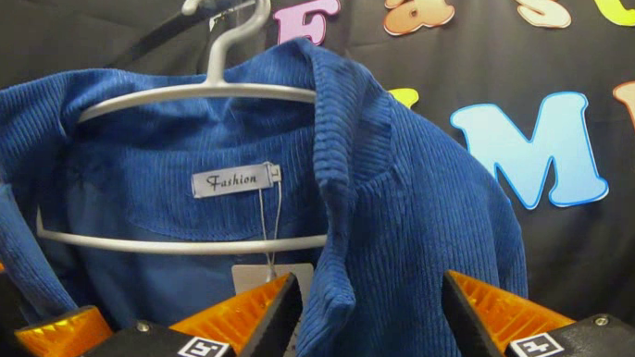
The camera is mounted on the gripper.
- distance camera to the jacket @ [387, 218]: 15.0 cm
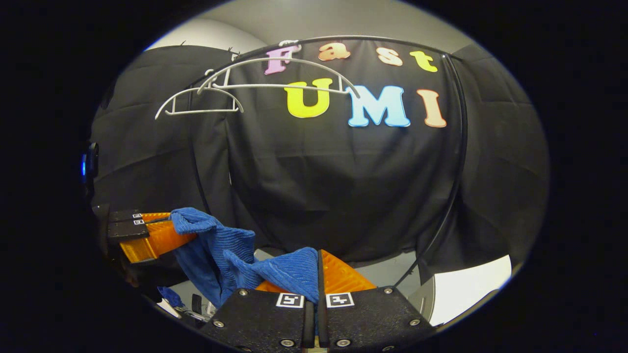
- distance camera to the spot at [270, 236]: 109.0 cm
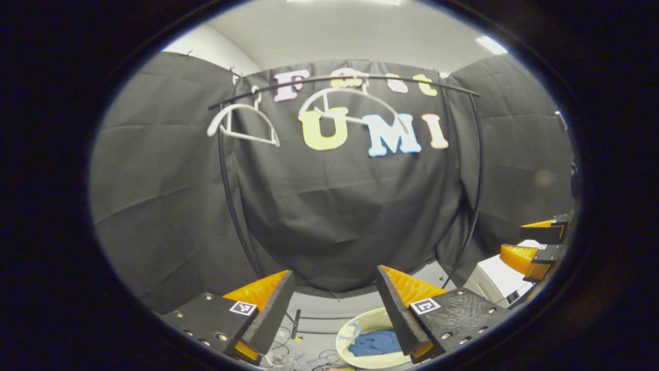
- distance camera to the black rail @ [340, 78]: 37.2 cm
